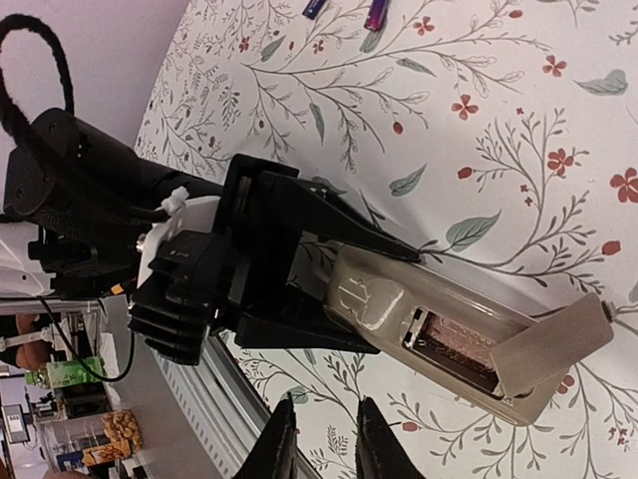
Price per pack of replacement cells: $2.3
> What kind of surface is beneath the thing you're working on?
A white cloth with a floral print
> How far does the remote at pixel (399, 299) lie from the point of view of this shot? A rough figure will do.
16cm.
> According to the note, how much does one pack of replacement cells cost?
$2.3 per pack
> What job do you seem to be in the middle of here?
I seem to be handling a small device with its compartment cover open, probably to put batteries in.
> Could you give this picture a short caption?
Black robot gripper holding an open device
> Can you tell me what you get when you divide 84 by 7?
Dividing 84 by 7 gives 12.
